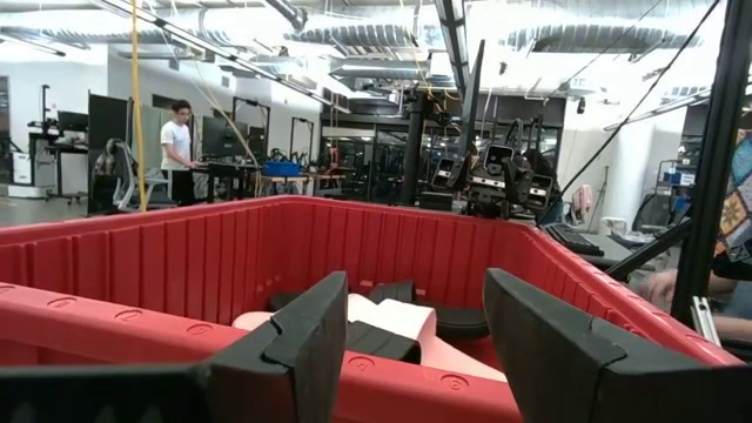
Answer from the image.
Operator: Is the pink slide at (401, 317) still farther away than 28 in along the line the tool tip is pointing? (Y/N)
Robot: N.
